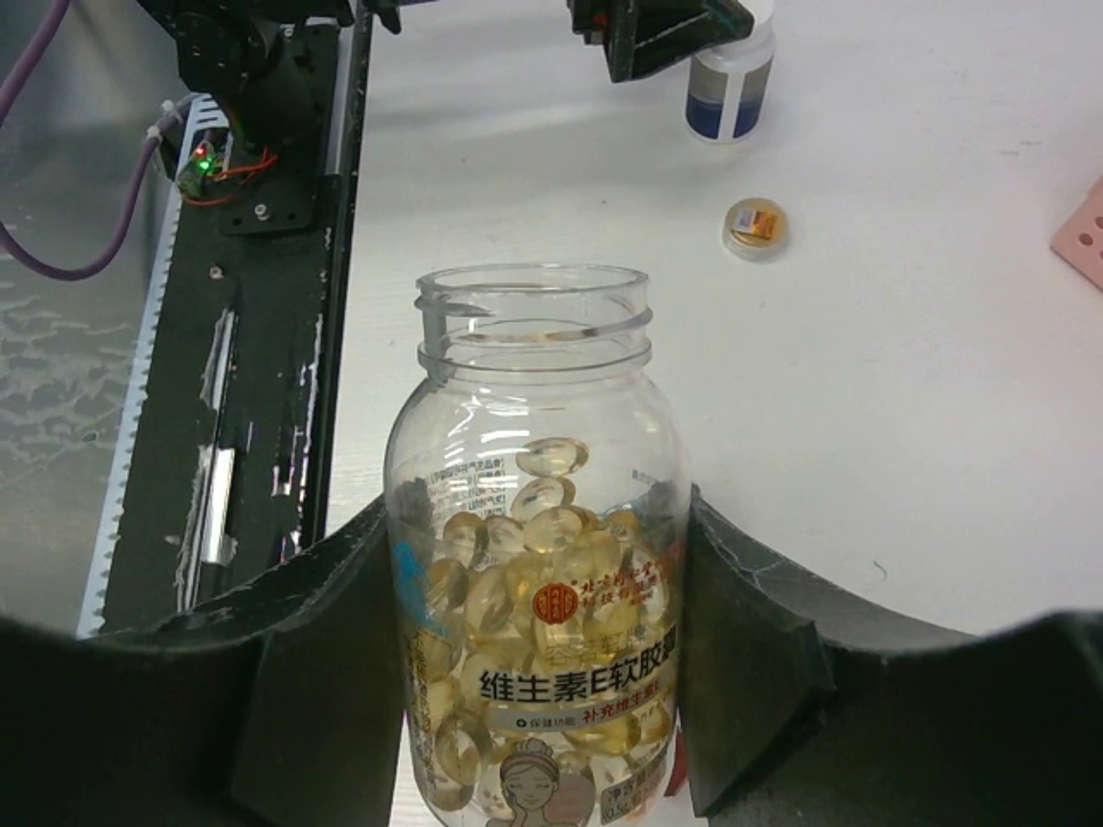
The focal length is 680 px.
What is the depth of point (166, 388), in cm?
42.8
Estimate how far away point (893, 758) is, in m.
0.055
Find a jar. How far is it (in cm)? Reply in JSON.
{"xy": [538, 474], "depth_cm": 9.2}
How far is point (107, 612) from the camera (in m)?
0.378
